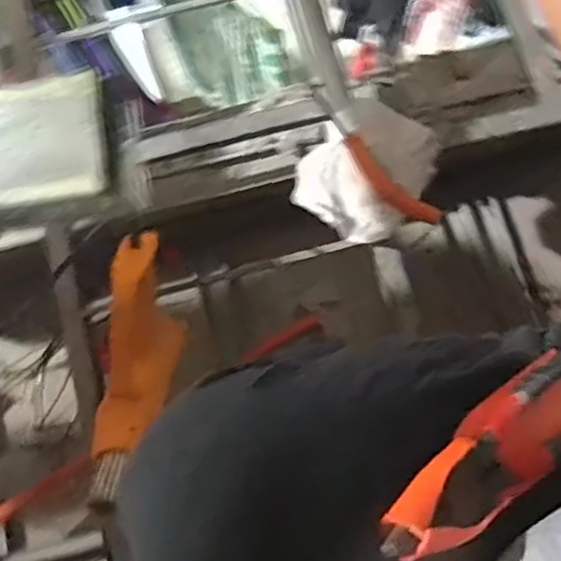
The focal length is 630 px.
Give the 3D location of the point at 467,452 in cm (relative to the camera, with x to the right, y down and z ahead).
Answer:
(10.3, 9.3, 35.6)

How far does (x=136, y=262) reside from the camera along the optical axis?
65.2 centimetres

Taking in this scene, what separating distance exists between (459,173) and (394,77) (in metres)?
0.293

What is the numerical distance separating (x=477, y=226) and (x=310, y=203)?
43.3cm

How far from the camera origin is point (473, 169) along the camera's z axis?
3.619ft

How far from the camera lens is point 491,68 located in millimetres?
877

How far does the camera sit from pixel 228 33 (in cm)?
141.3

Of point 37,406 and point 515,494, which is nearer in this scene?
point 515,494

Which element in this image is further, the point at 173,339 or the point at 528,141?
the point at 528,141

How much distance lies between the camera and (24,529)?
40.99 inches

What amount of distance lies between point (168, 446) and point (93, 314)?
0.439 m

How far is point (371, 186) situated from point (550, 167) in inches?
18.96

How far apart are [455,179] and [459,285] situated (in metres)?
0.208

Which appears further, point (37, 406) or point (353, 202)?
point (37, 406)

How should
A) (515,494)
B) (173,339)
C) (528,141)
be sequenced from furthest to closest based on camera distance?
(528,141) → (173,339) → (515,494)

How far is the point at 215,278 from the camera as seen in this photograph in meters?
1.031

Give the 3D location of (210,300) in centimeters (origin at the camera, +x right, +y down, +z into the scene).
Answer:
(-11.2, 2.8, 101.4)

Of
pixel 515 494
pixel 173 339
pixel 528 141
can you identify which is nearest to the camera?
pixel 515 494

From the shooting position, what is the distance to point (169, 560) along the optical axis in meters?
0.325

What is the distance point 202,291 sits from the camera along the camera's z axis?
101.8cm

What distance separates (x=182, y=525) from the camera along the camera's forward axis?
338mm

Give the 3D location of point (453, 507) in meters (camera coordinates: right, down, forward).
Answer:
(0.089, 0.115, 0.335)

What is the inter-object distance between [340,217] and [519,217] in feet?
1.608
